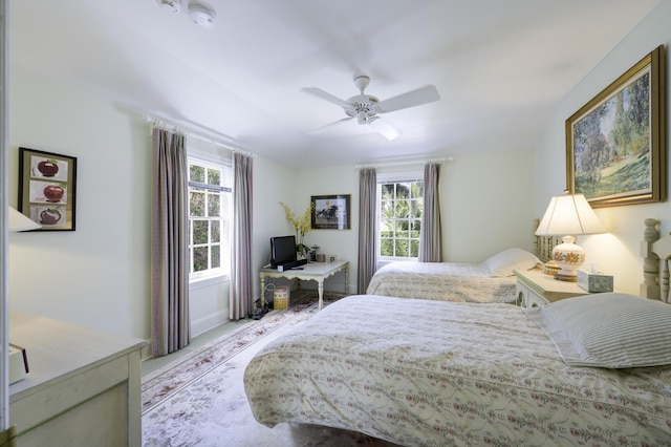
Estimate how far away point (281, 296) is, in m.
3.84
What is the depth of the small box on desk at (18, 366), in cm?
76.6
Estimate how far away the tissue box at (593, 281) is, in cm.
163.6
